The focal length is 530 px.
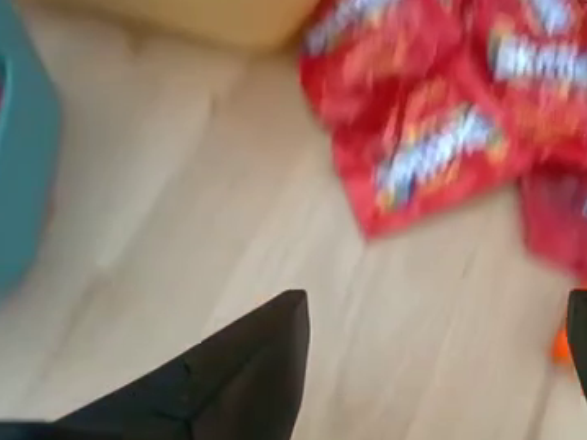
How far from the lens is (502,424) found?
0.21m

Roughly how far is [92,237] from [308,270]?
9.3 centimetres

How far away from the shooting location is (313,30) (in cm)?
26.3

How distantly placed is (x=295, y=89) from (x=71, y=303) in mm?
137

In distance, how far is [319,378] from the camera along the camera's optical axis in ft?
0.72

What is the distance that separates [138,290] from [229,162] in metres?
0.07

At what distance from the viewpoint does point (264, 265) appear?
237 millimetres

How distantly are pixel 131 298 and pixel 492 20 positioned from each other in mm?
210

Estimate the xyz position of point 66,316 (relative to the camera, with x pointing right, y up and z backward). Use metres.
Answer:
(-0.091, -0.039, -0.235)

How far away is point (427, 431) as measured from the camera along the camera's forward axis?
8.23 inches

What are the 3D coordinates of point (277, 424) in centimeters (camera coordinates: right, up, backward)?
(-0.3, -3.6, -9.4)

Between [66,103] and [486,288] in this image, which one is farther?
[66,103]

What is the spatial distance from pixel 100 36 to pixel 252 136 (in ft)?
0.30

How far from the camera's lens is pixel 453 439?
207 millimetres

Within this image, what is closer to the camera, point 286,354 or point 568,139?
point 286,354

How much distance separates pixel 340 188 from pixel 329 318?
60mm

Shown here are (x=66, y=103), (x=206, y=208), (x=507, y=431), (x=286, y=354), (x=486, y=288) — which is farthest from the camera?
(x=66, y=103)

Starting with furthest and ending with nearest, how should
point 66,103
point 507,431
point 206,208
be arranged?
point 66,103
point 206,208
point 507,431

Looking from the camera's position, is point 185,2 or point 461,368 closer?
point 461,368

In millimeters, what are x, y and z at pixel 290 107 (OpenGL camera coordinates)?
(0, 55, -261)

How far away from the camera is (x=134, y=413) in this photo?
0.06 metres

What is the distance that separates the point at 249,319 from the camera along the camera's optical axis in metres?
0.09

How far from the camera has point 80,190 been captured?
25.3 cm
